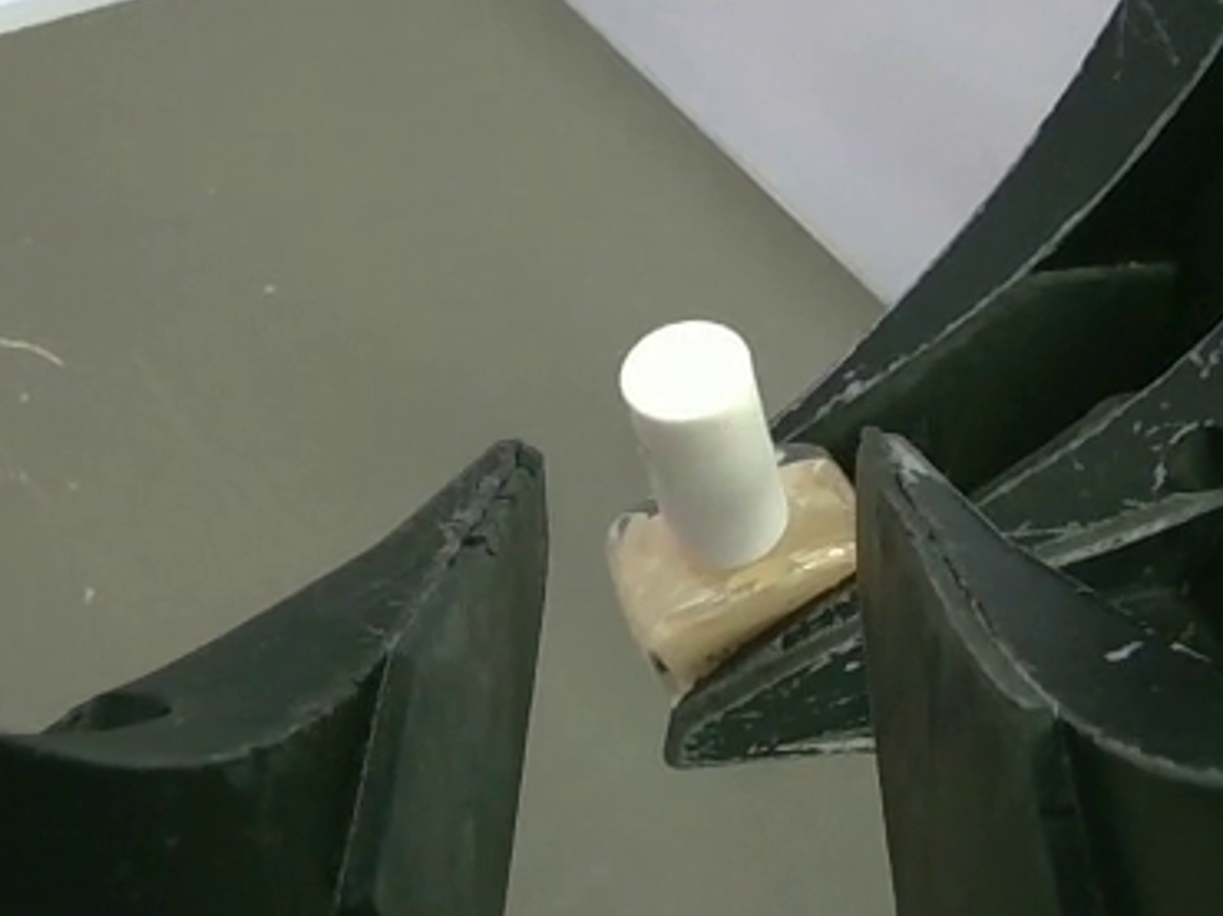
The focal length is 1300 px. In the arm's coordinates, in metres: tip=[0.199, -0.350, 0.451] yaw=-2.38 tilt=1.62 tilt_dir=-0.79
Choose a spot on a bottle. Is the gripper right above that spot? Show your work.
Bottle: at (735, 570)
Spot straight below the gripper: (692, 472)
Error right in the image: about 0.013 m
Error up in the image: about 0.002 m
Image right, in the arm's axes = (cos(yaw), sin(yaw)) = (cos(-2.38), sin(-2.38)) = (-0.724, -0.690)
Image up, in the arm's axes = (-sin(yaw), cos(yaw)) = (0.690, -0.724)
Move = error right * image right + error up * image up = 0.013 * (-0.724, -0.690) + 0.002 * (0.690, -0.724) = (-0.008, -0.010) m
Target = tip + move = (0.199, -0.350) + (-0.008, -0.010) = (0.191, -0.360) m
Length of the move = sqrt((-0.008)^2 + (-0.010)^2) = 0.013 m
Lined up (within 0.02 m)? 0.013 < 0.02, so yes
